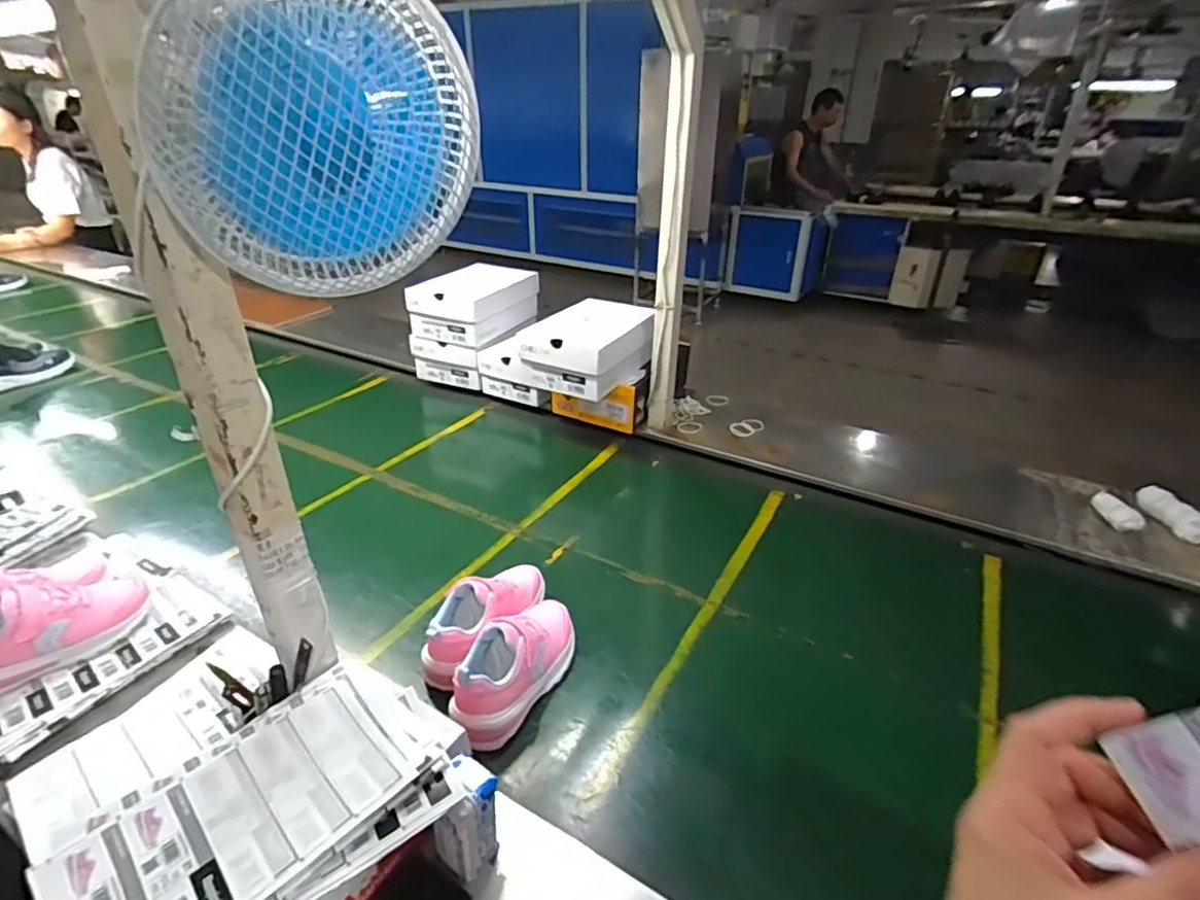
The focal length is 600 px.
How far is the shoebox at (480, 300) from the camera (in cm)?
148.6
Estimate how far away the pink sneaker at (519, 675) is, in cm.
72.7
